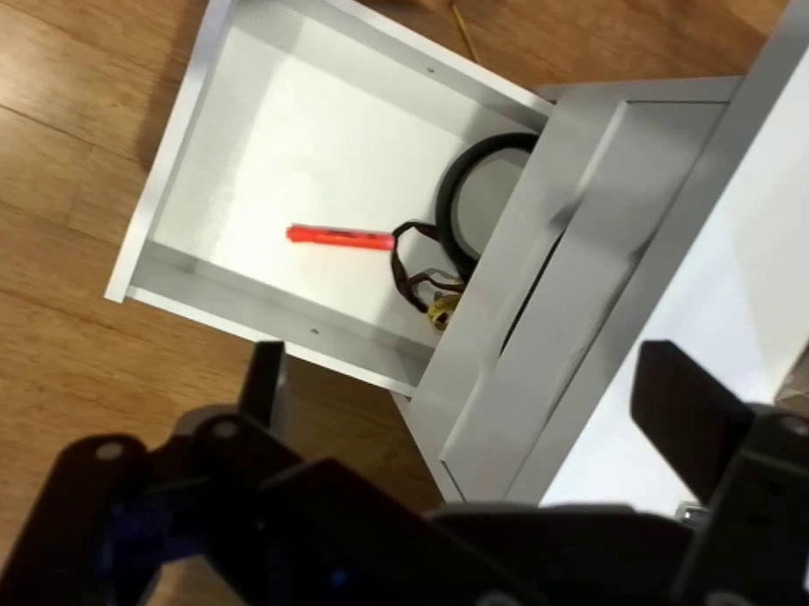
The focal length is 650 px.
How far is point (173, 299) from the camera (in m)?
0.614
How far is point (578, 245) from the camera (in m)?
0.476
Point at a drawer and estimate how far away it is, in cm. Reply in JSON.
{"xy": [300, 167], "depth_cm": 70.4}
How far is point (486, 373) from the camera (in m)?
0.542
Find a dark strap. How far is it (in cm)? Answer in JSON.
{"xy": [402, 277], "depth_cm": 74.5}
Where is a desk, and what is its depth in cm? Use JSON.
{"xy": [759, 291], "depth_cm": 36.5}
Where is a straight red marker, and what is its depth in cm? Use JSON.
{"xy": [340, 237], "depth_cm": 72.5}
